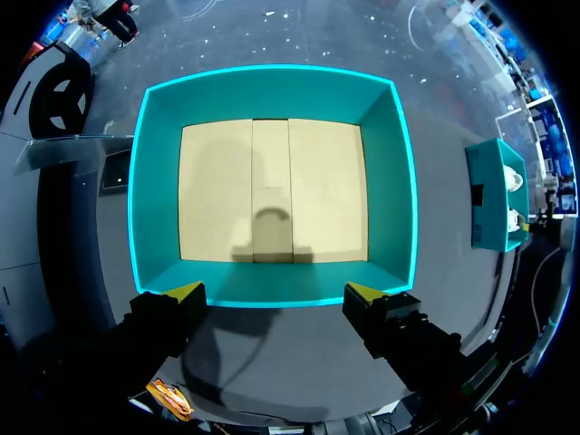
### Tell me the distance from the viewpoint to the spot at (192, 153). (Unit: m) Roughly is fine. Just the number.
0.32

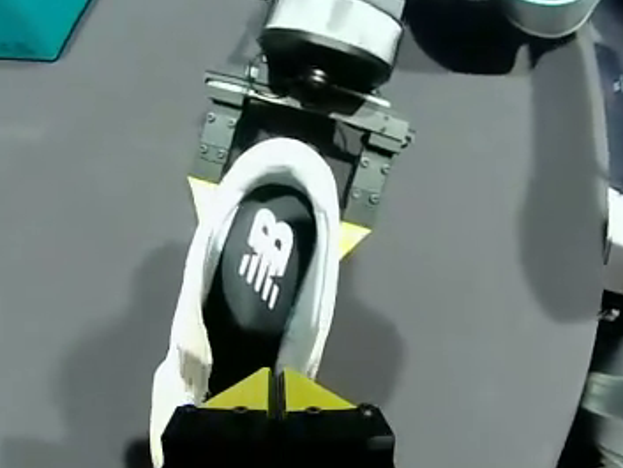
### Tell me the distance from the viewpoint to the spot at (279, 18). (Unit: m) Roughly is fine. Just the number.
0.15

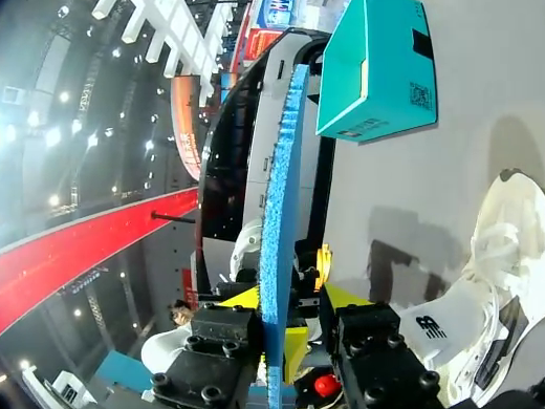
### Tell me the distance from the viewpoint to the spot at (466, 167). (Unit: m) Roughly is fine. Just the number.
0.22

